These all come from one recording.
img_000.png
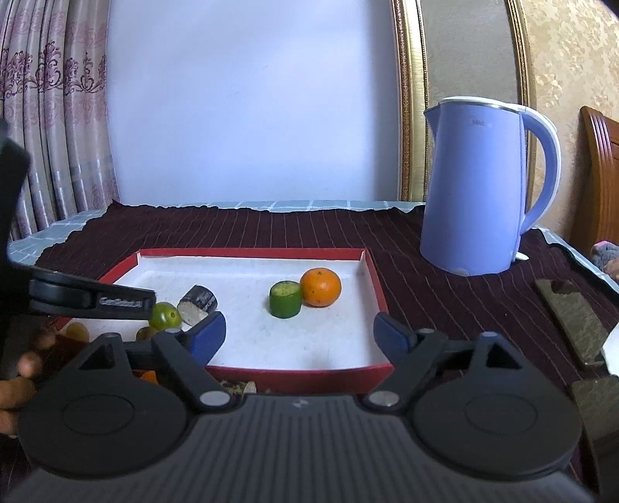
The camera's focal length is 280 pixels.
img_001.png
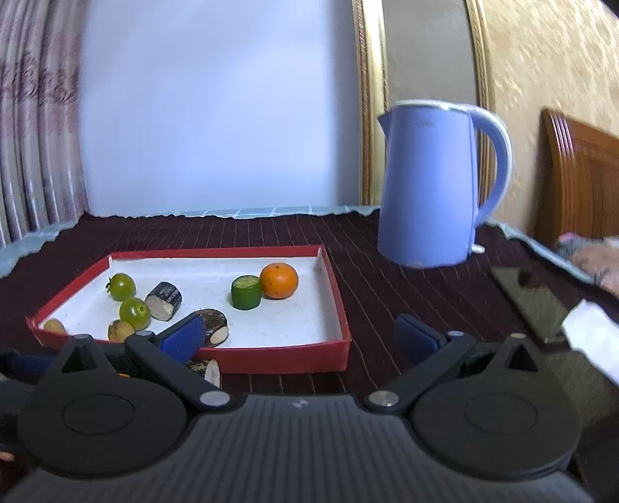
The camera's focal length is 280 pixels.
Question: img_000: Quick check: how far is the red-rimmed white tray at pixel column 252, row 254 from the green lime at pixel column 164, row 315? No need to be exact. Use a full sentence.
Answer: Measured in 3D, the distance from the red-rimmed white tray at pixel column 252, row 254 to the green lime at pixel column 164, row 315 is 0.14 metres.

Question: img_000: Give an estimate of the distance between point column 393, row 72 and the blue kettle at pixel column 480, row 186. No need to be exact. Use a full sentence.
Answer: The 3D distance between point column 393, row 72 and the blue kettle at pixel column 480, row 186 comes to 0.61 metres.

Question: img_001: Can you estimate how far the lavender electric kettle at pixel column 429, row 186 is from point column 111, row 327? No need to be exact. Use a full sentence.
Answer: A straight line from point column 111, row 327 to the lavender electric kettle at pixel column 429, row 186 would be 0.40 metres long.

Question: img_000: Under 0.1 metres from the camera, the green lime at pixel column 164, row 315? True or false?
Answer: false

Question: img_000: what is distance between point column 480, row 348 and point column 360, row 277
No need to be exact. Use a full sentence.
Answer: In the real scene, point column 480, row 348 and point column 360, row 277 are separated by 0.27 metres, point to point.

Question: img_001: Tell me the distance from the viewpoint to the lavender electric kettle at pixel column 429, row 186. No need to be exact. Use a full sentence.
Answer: The camera sees the lavender electric kettle at pixel column 429, row 186 at a depth of 0.35 metres.

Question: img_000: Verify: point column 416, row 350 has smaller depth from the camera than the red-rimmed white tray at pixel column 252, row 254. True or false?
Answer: true

